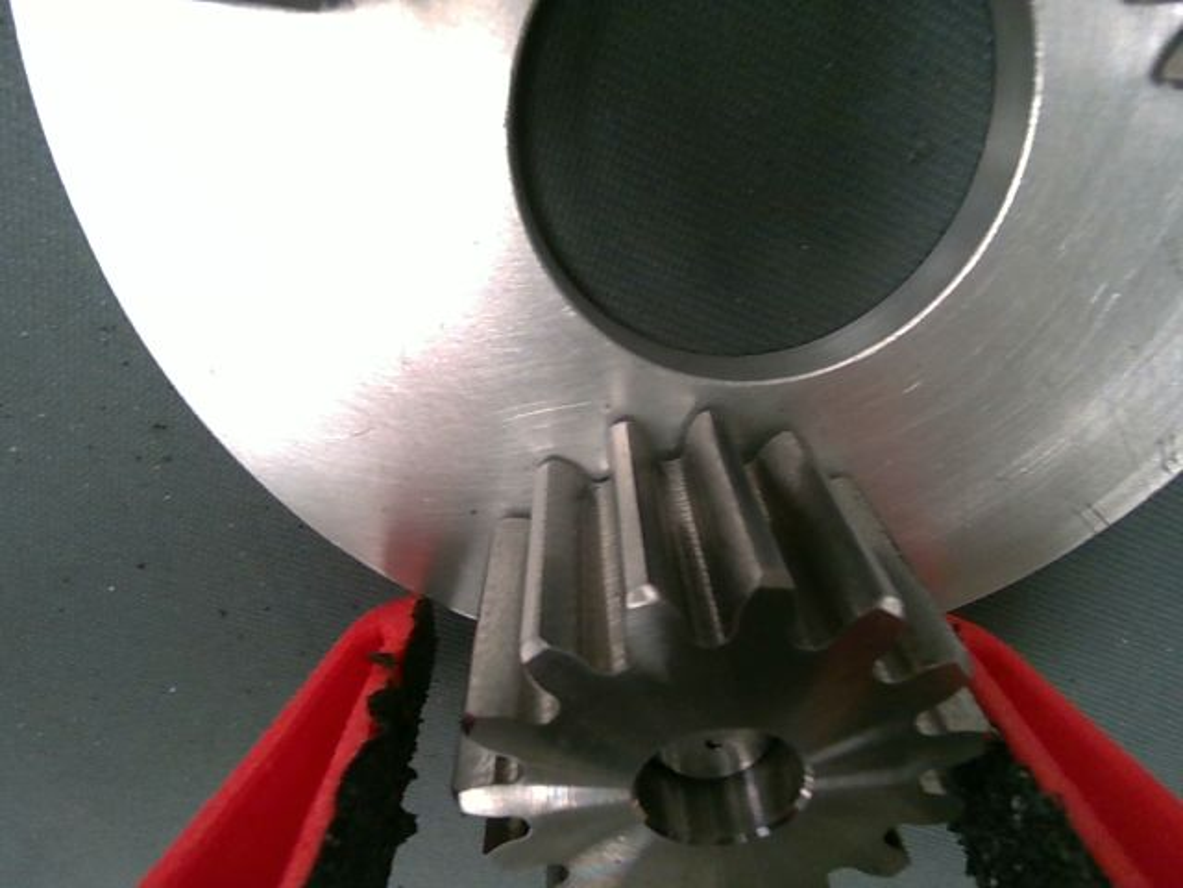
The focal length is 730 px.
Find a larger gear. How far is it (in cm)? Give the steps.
Position in the image: (716, 692)
Edge pixels: (475, 651), (962, 651)
Apparent size = 962 - 475 = 487 px
Real size: about 4.5 cm
Distance from the camera = focal length * real size / apparent size = 730 * 4.5 / 487 = 6.7 cm
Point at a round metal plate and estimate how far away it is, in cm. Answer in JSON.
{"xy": [289, 184], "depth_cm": 6.5}
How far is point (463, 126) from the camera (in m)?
0.065
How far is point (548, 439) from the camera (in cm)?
8.0
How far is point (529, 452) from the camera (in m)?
0.080
